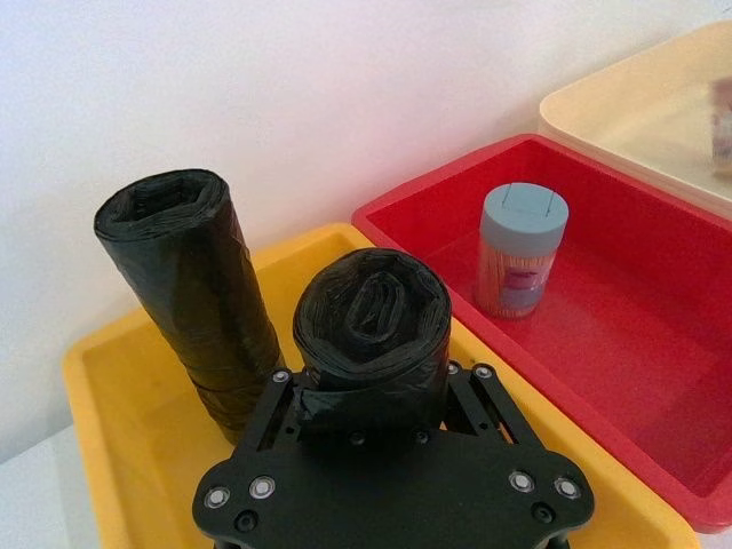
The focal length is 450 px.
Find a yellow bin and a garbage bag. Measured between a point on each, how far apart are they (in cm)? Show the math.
Yellow bin: at (149, 437), depth ~ 26.2 cm
Garbage bag: at (168, 231), depth ~ 15.0 cm
Difference across the image ~ 12.6 cm
Depth difference = 26.2 - 15.0 = 11.2 cm
Distance = sqrt(difference across the image**2 + depth difference**2) = sqrt(12.6**2 + 11.2**2) = 16.9 cm
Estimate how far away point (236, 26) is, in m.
0.222
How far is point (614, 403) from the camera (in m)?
0.263
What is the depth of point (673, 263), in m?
0.300
